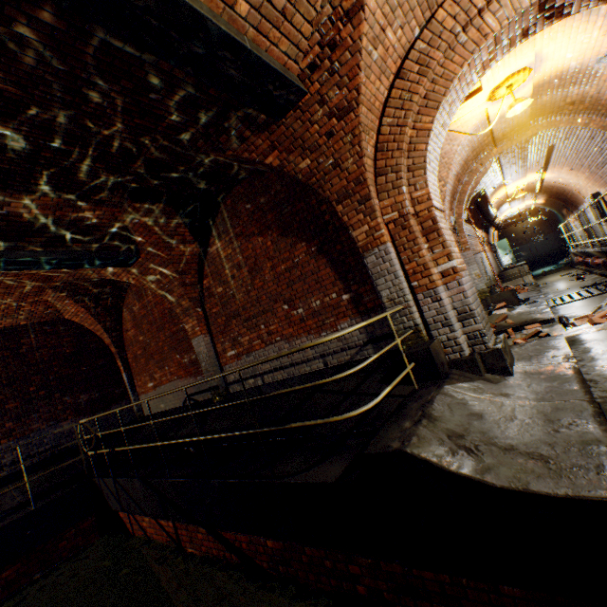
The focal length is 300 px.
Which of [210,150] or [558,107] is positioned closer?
[210,150]

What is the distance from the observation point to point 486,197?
12227 millimetres

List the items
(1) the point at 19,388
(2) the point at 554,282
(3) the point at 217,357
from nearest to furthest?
(3) the point at 217,357 → (1) the point at 19,388 → (2) the point at 554,282

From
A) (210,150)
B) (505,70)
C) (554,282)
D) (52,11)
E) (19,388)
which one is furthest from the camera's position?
(554,282)

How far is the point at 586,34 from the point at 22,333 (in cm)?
1416

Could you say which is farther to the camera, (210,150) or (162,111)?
(210,150)

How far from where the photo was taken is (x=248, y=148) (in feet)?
15.0

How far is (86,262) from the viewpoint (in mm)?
6145

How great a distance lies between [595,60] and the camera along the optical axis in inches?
219

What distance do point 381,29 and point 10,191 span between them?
17.5ft

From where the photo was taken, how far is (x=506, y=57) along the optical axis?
501 cm

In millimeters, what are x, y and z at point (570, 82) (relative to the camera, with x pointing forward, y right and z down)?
(6387, 5618, -4640)

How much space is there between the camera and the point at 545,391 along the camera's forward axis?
130 inches

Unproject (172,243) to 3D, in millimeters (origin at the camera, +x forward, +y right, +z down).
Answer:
(6625, -2867, -1315)

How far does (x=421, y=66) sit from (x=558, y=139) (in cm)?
879

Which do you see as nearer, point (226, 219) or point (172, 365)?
point (226, 219)

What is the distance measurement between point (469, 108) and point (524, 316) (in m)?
4.91

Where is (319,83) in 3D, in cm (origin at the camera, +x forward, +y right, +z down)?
(381, 20, -276)

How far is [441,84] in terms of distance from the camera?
3984 millimetres

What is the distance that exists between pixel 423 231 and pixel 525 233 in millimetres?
30184

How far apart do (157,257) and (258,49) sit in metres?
4.82

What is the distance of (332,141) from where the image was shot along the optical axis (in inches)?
168

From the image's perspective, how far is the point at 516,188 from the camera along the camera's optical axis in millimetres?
14664
